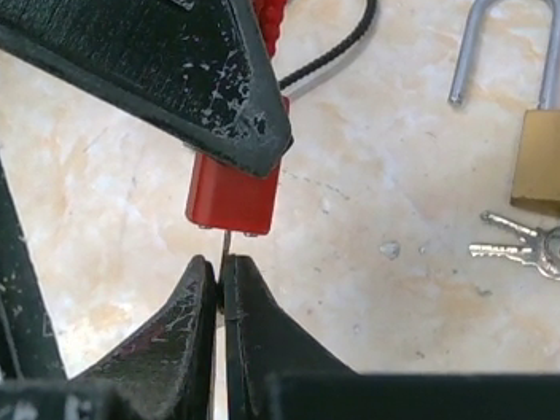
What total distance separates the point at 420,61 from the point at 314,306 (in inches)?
5.42

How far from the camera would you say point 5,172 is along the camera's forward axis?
36.0 centimetres

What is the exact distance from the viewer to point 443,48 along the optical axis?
32.1 centimetres

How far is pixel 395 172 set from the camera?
0.986 feet

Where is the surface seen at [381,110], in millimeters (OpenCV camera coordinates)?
(51, -50, 316)

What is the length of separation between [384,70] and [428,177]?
2.59 inches

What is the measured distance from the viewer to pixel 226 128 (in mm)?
123

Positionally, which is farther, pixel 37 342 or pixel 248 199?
pixel 37 342

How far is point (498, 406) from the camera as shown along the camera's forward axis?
1.37 inches

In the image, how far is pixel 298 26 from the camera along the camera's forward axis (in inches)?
13.80

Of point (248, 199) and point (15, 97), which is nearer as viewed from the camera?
point (248, 199)

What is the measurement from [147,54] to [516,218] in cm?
20.8

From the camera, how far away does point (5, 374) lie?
12.13 inches

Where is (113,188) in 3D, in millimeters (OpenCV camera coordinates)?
(-91, -12, 337)

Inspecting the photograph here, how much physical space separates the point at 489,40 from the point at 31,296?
0.896 feet

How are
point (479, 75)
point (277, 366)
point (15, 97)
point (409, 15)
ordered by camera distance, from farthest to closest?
point (15, 97), point (409, 15), point (479, 75), point (277, 366)

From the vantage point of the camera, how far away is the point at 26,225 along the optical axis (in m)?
0.340

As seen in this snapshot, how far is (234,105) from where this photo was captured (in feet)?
0.401

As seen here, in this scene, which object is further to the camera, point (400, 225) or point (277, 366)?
point (400, 225)

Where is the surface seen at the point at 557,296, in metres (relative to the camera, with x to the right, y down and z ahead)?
(0.113, 0.035, 0.262)

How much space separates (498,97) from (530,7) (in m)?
0.056

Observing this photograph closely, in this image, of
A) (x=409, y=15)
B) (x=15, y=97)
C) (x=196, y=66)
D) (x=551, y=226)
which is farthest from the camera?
(x=15, y=97)

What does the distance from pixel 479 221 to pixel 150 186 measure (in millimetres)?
166
